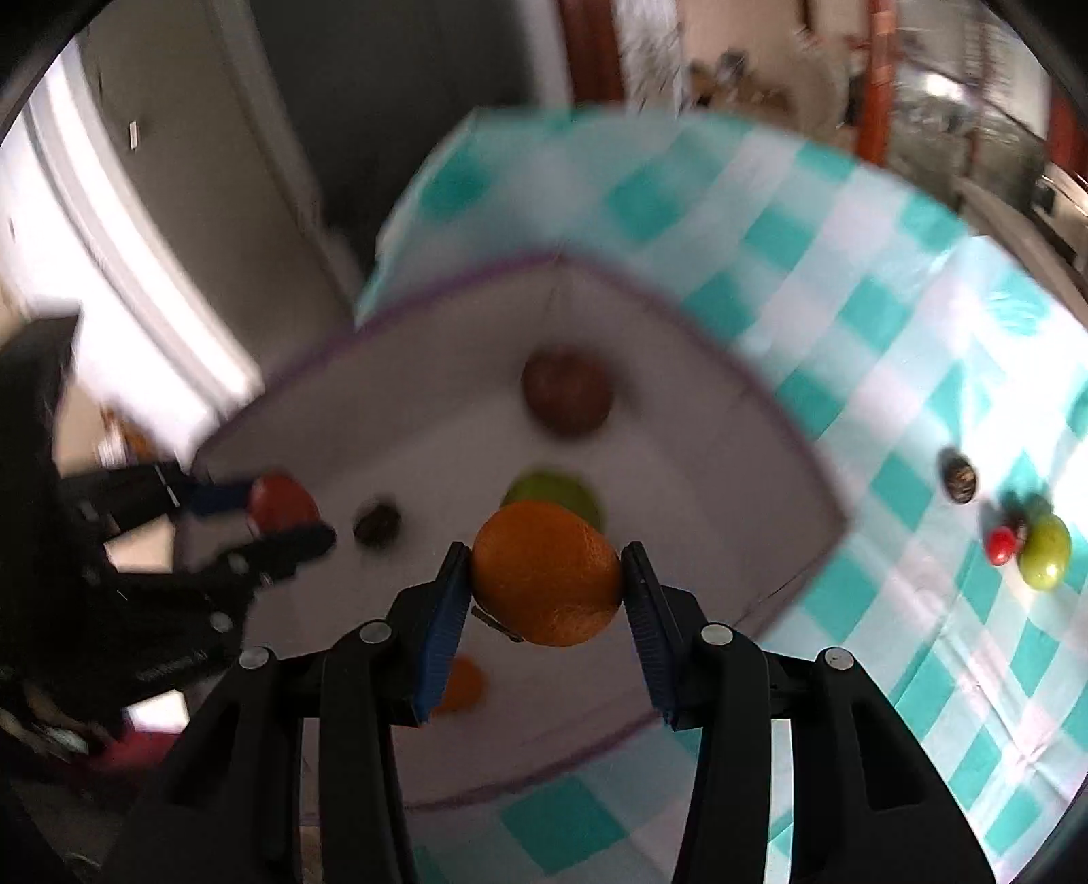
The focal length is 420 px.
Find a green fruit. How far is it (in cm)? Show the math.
Location: (553, 486)
Endpoints: (513, 483), (600, 507)
Size in pixels = sqrt((600 - 513)^2 + (507 - 483)^2) = 90 px
Real size ≈ 4.9 cm
Depth = focal length * real size / size in pixels = 420 * 4.9 / 90 = 22.9 cm
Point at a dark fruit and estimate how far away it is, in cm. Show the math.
Location: (564, 381)
Endpoints: (523, 392), (613, 392)
Size in pixels = 613 - 523 = 90 px
Real size ≈ 5.9 cm
Depth = focal length * real size / size in pixels = 420 * 5.9 / 90 = 27.5 cm
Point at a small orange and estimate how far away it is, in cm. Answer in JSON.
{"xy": [545, 575], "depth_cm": 10.2}
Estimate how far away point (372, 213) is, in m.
0.47
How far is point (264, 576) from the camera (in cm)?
12.2
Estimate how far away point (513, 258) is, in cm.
24.6
